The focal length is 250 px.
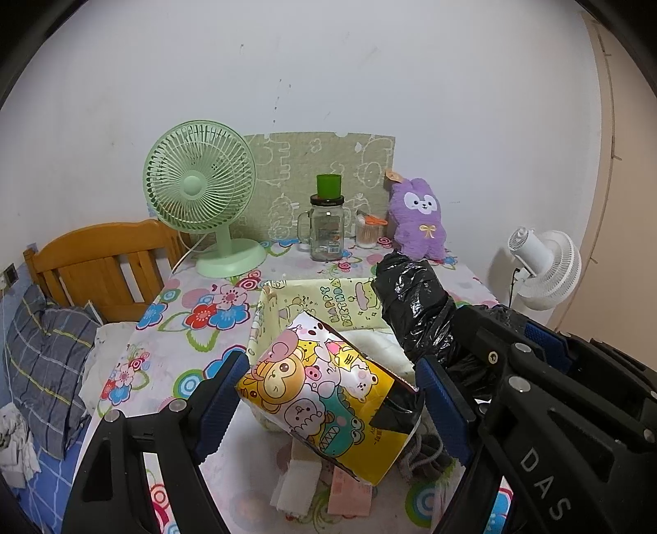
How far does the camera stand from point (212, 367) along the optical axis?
30.6 centimetres

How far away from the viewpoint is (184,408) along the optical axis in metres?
0.065

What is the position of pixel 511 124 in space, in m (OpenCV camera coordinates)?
(0.569, -0.514, 0.516)

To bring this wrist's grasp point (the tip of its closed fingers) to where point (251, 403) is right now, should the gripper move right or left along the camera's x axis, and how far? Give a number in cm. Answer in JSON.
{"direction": "left", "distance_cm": 3.1}

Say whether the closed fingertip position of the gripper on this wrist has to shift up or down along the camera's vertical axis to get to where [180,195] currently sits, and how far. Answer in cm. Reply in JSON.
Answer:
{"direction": "up", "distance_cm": 19.0}

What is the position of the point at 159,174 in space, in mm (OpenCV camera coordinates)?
(-297, -195, 332)

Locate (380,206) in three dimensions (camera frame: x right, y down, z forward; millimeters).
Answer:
(132, -217, 650)

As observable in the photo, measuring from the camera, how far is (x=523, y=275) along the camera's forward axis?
2.099ft

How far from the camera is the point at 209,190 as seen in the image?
0.364 meters

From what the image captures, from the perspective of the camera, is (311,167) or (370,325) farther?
(311,167)

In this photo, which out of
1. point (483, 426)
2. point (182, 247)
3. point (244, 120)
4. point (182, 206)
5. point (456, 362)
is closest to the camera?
point (483, 426)

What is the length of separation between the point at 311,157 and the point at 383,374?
0.584m

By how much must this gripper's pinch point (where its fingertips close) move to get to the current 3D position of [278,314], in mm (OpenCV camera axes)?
(-68, 1, 193)

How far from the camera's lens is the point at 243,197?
0.412 metres

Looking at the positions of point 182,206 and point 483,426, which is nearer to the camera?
point 483,426

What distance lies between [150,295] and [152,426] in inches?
31.80

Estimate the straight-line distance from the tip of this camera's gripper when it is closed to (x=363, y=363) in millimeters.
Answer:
29

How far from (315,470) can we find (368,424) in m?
0.161

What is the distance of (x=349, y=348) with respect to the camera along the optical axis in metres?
0.109

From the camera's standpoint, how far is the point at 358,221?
1.965ft

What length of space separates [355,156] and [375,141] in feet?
0.213

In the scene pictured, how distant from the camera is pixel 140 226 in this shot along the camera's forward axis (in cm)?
54.0

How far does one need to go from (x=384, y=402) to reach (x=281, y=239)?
2.017ft

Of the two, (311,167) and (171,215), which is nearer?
(171,215)

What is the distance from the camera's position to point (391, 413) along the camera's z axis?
9.4 centimetres

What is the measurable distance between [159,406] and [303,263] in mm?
407

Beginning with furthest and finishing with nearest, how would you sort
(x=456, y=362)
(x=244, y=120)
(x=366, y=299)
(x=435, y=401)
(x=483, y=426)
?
(x=244, y=120) → (x=366, y=299) → (x=456, y=362) → (x=435, y=401) → (x=483, y=426)
